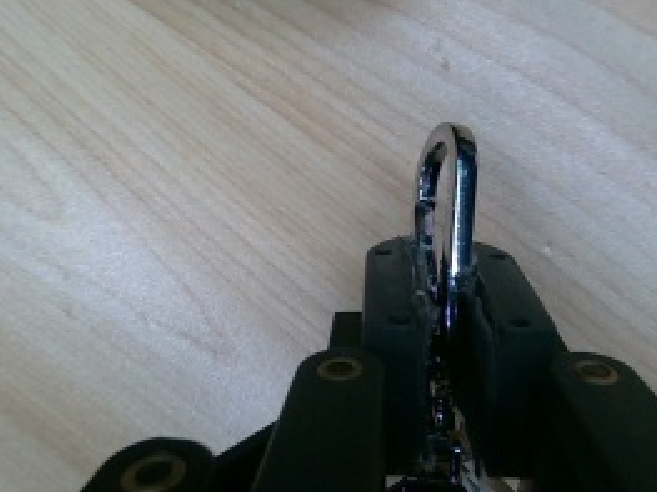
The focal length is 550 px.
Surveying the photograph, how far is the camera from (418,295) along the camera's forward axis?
87 mm

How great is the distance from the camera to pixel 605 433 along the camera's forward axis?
5.8cm

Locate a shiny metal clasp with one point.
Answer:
[445, 213]

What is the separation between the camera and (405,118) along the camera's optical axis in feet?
0.397

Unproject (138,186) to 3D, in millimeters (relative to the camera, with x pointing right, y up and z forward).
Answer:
(-42, 13, 127)

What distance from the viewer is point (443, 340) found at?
0.298 feet

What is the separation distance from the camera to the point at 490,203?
11.8 cm

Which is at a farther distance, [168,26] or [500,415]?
[168,26]

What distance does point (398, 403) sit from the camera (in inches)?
3.15

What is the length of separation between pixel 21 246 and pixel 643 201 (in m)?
0.140

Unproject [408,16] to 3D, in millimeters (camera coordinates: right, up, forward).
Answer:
(18, 51, 122)

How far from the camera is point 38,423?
12.8 cm

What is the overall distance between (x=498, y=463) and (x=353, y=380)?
0.027 m

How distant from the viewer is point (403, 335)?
0.258ft

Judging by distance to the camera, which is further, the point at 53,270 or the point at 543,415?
the point at 53,270

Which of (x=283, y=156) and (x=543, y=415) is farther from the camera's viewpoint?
(x=283, y=156)

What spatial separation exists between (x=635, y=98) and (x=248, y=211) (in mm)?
90
